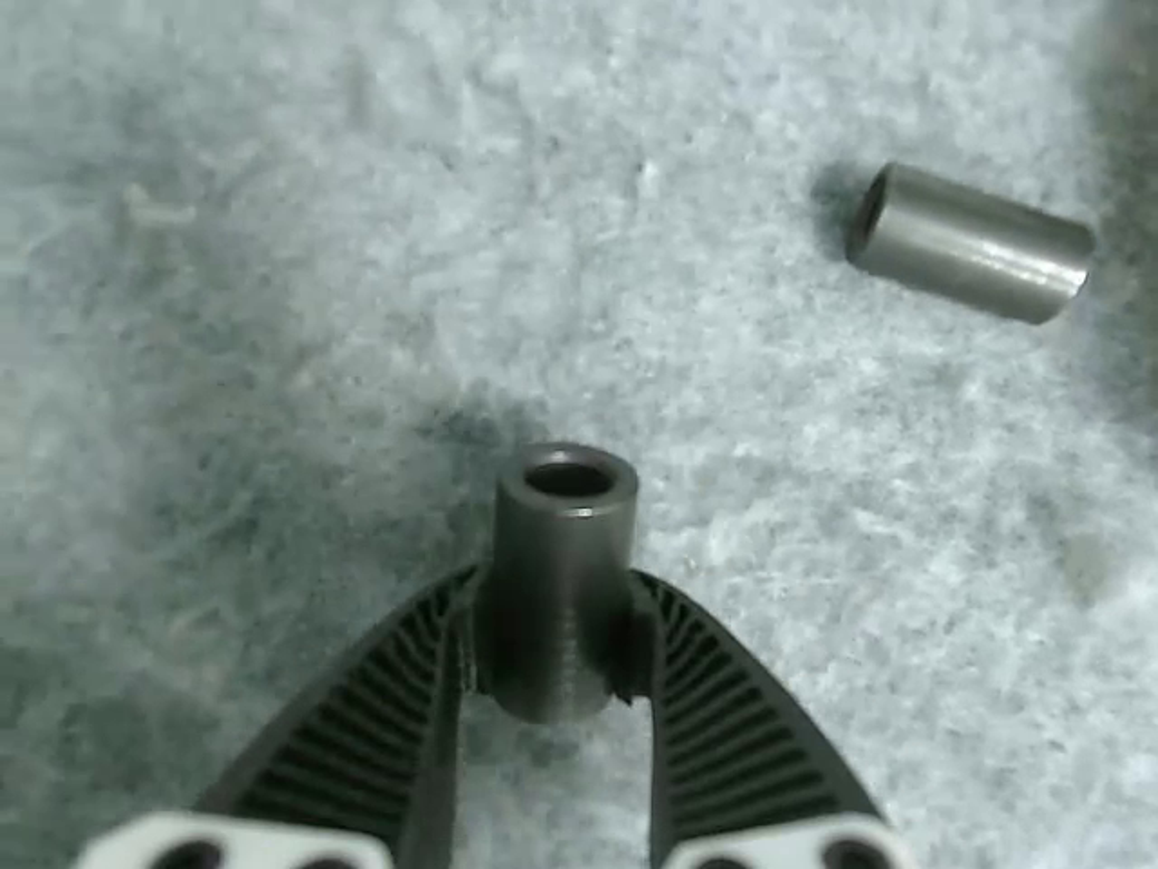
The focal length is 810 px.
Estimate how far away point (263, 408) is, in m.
0.130
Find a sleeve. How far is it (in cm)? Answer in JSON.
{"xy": [565, 544], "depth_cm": 9.7}
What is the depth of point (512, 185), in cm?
14.2
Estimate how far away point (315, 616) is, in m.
0.123
